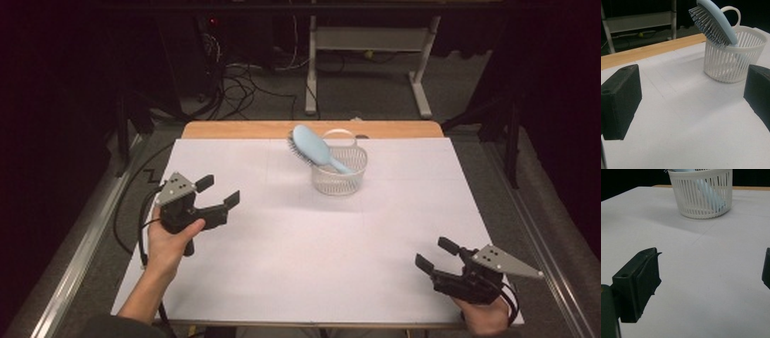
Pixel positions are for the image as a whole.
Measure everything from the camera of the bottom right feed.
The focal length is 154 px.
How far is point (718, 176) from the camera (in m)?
0.274
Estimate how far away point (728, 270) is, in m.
0.196
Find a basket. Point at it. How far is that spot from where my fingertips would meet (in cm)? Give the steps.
Where the fingertips would meet: at (710, 262), depth ≈ 11.2 cm
Basket: at (702, 192), depth ≈ 29.0 cm
Ahead = object depth - fingertip depth = 29.0 - 11.2 = 17.8 cm
Right of the fingertips ≈ -0.2 cm
Down from the fingertips ≈ -12.2 cm
Distance = √(ahead² + right² + down²) = √(17.8² + (-0.2)² + (-12.2)²) = 21.6 cm
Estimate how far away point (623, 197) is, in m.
0.560
